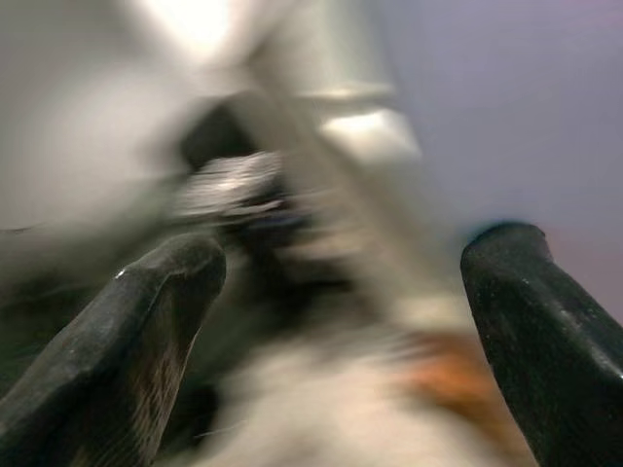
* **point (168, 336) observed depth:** 7.0 cm
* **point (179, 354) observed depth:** 7.7 cm
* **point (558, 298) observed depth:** 6.3 cm
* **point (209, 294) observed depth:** 8.7 cm
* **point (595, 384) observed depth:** 5.5 cm
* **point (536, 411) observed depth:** 6.7 cm
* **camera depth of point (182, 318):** 7.6 cm
